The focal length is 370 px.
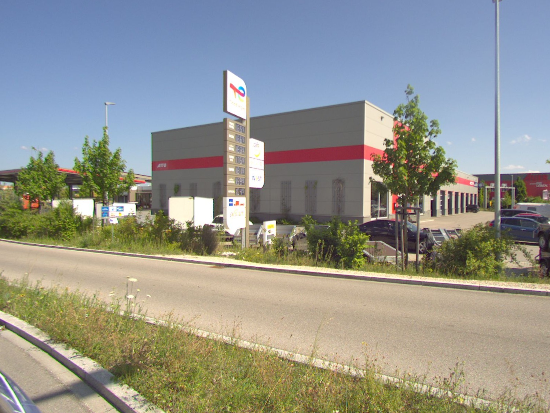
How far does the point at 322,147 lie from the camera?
91.3 feet

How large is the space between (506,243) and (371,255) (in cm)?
393

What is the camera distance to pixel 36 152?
23733 millimetres

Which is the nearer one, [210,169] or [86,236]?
[86,236]

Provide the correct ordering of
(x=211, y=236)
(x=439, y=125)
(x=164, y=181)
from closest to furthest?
(x=439, y=125)
(x=211, y=236)
(x=164, y=181)

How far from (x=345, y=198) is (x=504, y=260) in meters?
17.4

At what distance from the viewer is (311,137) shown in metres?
28.4

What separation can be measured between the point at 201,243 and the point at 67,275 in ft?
17.8

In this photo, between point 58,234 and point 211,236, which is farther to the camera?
point 58,234

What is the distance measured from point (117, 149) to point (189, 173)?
18756mm

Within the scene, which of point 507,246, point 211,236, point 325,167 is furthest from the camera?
point 325,167

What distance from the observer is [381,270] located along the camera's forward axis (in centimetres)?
980

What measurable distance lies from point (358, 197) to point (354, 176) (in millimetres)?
1571

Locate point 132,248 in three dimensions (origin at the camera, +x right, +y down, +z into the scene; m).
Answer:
(-5.40, 1.56, 14.38)

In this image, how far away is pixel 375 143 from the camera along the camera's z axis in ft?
90.0

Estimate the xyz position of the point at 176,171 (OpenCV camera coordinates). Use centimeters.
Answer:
(-1010, -346, 3852)

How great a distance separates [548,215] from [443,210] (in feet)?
55.3

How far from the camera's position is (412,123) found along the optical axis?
1075cm

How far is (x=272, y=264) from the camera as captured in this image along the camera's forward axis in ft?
35.7

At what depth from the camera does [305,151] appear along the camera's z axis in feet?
94.5

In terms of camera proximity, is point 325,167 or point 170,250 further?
point 325,167

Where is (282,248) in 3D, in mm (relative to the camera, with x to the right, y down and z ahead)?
(274, 1468, 13217)

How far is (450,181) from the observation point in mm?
9997
